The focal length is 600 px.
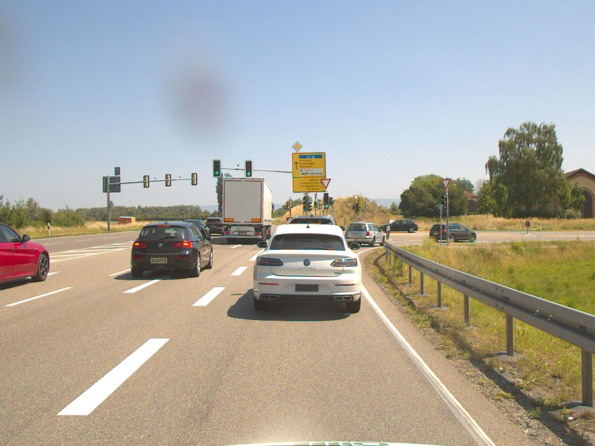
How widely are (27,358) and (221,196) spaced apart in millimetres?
30221

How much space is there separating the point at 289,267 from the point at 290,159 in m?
38.0

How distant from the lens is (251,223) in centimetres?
3690

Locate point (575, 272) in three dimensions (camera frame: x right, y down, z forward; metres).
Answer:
(15.62, 2.66, 33.41)

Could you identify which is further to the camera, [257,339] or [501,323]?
[501,323]

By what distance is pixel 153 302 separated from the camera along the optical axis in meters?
11.3

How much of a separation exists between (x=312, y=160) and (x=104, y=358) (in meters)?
41.3

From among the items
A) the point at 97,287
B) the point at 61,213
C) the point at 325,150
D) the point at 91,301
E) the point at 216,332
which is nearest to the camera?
the point at 216,332

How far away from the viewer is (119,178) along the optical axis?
229 feet

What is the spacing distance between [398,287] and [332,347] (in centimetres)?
708

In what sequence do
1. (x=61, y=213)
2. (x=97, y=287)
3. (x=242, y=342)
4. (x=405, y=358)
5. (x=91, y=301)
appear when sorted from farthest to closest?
(x=61, y=213)
(x=97, y=287)
(x=91, y=301)
(x=242, y=342)
(x=405, y=358)

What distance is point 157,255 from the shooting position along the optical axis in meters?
15.0

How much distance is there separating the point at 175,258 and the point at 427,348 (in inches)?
355

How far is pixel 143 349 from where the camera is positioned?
23.5 ft

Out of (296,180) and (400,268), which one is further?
(296,180)

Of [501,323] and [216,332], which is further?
[501,323]

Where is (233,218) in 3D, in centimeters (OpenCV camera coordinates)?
(-393, -27, 3699)

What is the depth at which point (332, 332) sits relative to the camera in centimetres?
820

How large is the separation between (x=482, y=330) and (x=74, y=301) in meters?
7.38

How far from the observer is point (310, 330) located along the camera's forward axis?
27.6ft

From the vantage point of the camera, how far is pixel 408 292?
1338cm

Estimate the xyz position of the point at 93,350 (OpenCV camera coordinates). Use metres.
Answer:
(-2.40, 1.42, 7.12)

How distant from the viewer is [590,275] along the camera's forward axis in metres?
31.9
